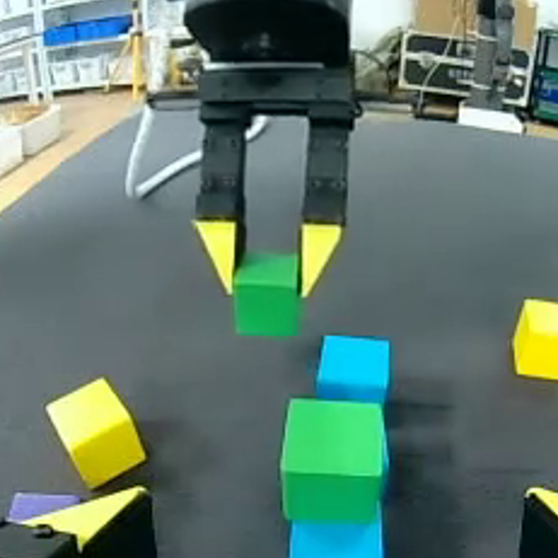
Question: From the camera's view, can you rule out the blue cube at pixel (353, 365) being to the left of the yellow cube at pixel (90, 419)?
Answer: yes

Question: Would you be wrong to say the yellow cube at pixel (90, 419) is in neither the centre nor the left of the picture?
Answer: yes

